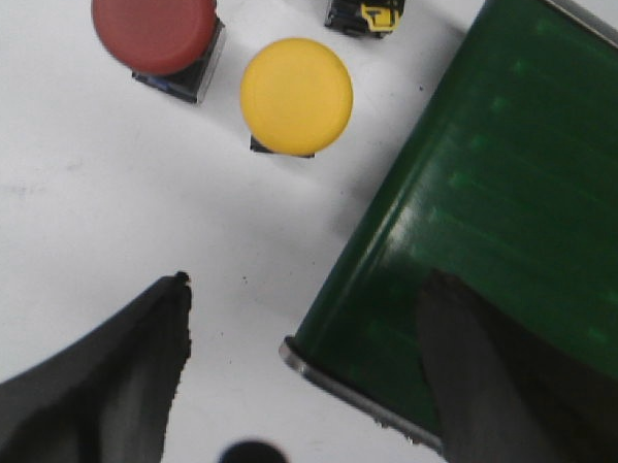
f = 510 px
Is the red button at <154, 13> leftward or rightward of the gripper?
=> Left
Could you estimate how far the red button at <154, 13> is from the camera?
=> 16.3 centimeters
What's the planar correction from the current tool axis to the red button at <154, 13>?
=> 4.7 centimeters left, then 6.9 centimeters up
